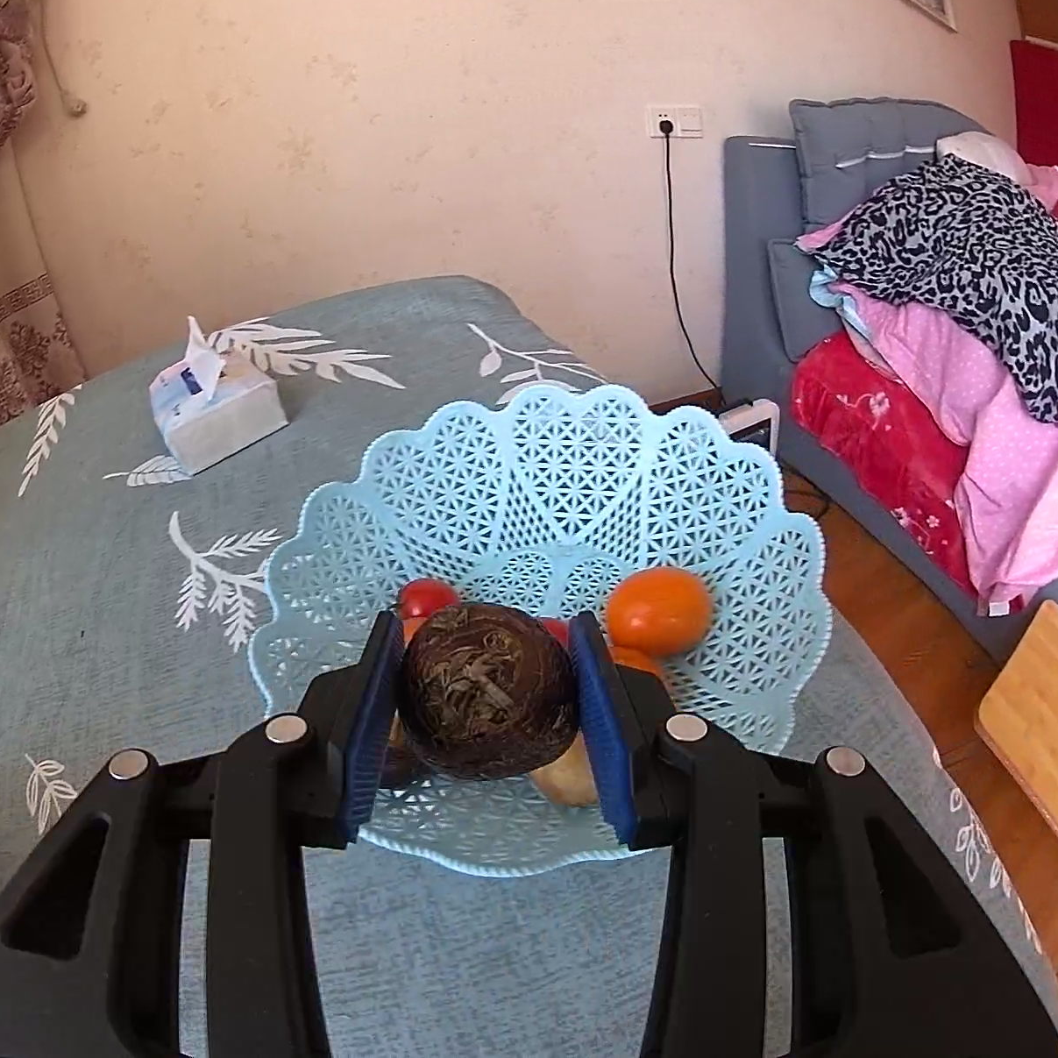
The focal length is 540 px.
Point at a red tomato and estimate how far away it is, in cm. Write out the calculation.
Position in the image: (422, 597)
Endpoints: (398, 604), (454, 589)
Apparent span = sqrt((454 - 398)^2 + (604 - 589)^2) = 58 px
True span ≈ 2.5 cm
Depth = focal length * true span / apparent span = 540 * 2.5 / 58 = 23.3 cm
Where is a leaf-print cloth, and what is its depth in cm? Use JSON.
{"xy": [95, 644], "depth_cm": 23.9}
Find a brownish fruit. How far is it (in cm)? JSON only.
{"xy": [485, 695], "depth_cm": 9.7}
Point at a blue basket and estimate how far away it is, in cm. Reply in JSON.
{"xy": [538, 501], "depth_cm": 27.0}
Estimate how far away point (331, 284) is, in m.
1.14
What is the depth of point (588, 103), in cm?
103.9
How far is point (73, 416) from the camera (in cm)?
45.6
